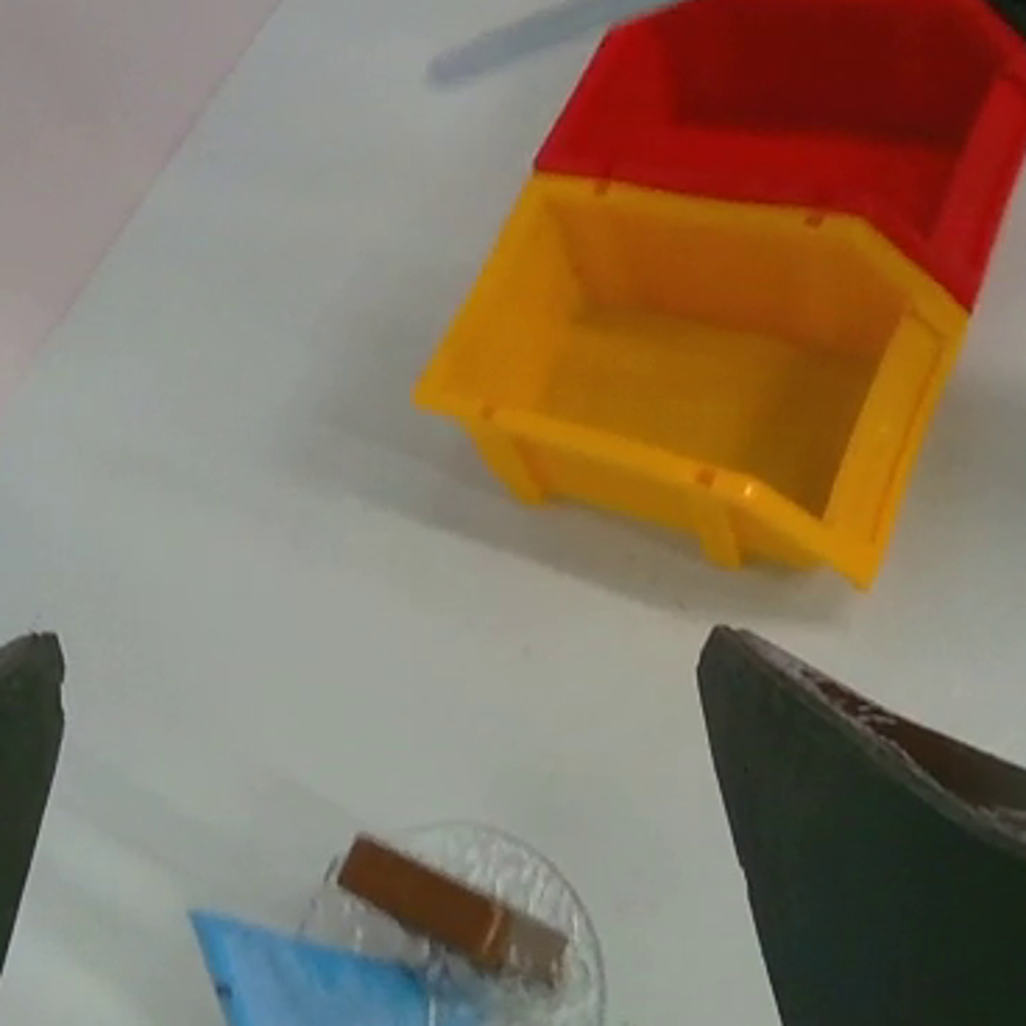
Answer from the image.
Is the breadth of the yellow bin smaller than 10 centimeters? No
